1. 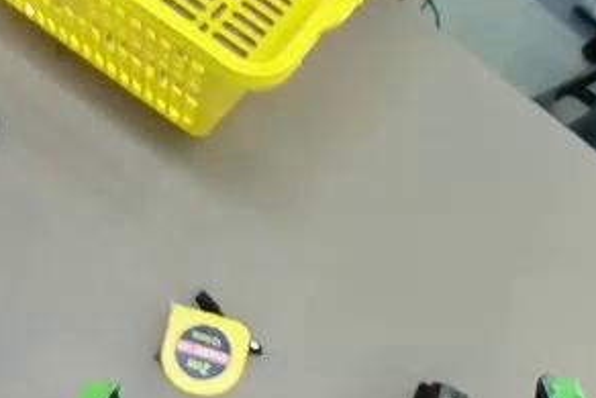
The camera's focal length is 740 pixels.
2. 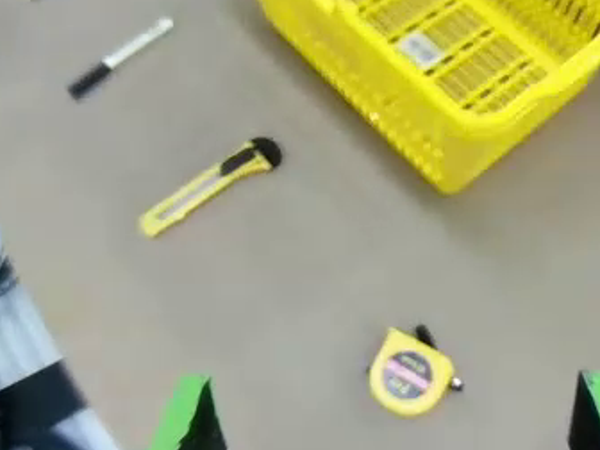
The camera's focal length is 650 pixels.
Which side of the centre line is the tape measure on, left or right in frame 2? right
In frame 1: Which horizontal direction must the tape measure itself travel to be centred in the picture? right
